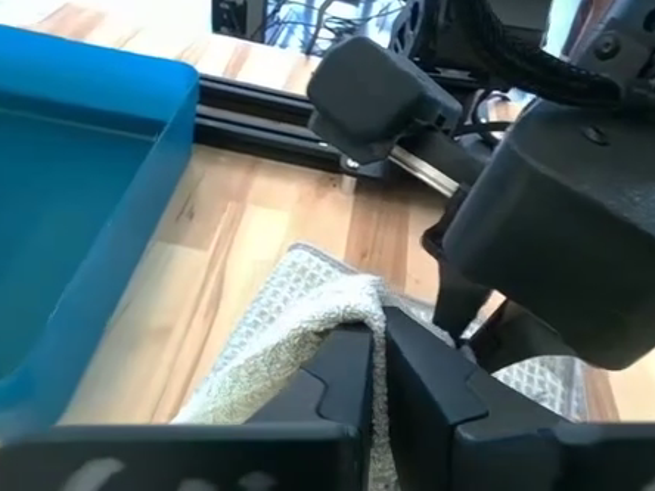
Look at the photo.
Q: Check if point <463, 413> is closer to camera than point <539, 266>.
(A) No
(B) Yes
A: (B) Yes
Q: What's the length of the vector from point <611, 31> to point <620, 86>?
A: 22 mm
Q: Assess if point <620, 86> is at a larger distance from the camera than point <329, 205>.
(A) Yes
(B) No
A: (B) No
Q: How far from point <463, 413> is point <427, 33>?
(A) 279 mm
(B) 160 mm
A: (A) 279 mm
